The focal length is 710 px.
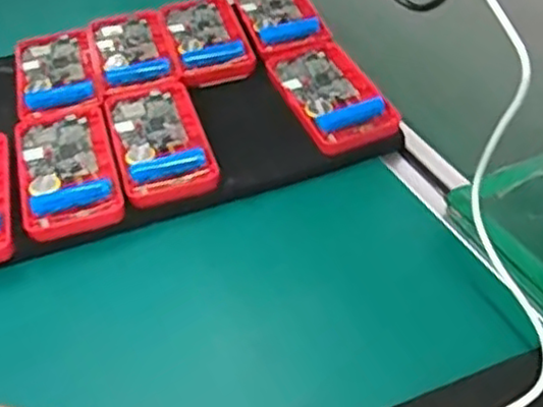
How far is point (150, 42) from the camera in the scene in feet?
2.008

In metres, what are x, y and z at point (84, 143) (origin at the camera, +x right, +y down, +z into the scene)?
(-0.134, -0.043, 0.516)

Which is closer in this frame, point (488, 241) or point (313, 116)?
point (488, 241)

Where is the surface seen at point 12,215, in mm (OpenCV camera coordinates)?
(-166, 8, 464)

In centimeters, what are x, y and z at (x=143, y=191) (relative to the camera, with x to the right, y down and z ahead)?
(-8.5, -0.8, 47.7)

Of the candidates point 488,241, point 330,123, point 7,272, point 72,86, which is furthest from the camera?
point 72,86

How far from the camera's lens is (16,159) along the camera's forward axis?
504 millimetres

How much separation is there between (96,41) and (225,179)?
0.219 meters

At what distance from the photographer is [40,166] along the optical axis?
19.79 inches

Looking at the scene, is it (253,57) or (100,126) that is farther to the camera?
(253,57)

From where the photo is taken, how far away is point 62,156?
0.510 m

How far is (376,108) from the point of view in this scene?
0.513 m

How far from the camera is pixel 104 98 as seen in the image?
55.2 cm

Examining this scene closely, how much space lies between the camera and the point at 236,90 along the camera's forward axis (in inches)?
22.00

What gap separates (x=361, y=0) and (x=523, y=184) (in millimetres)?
1077

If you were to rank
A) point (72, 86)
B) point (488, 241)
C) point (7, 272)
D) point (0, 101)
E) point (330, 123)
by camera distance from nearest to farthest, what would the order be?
point (488, 241) → point (7, 272) → point (330, 123) → point (72, 86) → point (0, 101)

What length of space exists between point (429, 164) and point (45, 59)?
329 mm

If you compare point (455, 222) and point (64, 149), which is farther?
point (64, 149)

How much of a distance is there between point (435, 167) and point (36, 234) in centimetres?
28.8

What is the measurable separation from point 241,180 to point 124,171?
80mm

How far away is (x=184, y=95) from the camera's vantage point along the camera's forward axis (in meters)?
0.554

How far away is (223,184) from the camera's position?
1.596 ft

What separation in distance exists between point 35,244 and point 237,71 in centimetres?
21.2
